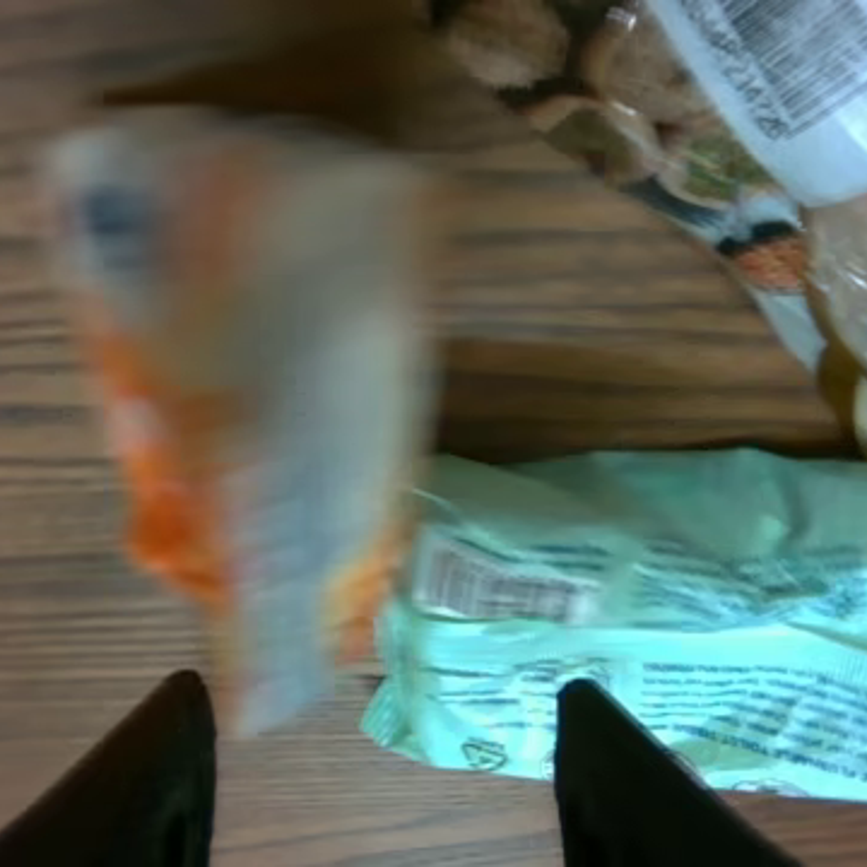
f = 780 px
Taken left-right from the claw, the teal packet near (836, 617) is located 70 millimetres to the right.
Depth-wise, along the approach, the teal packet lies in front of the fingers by 31 millimetres.
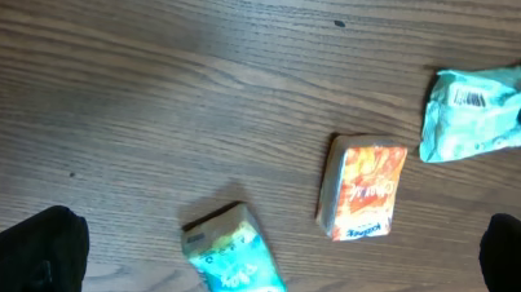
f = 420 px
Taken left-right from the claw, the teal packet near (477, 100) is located 146 millimetres to the right.
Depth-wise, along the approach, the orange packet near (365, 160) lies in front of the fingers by 172 millimetres.
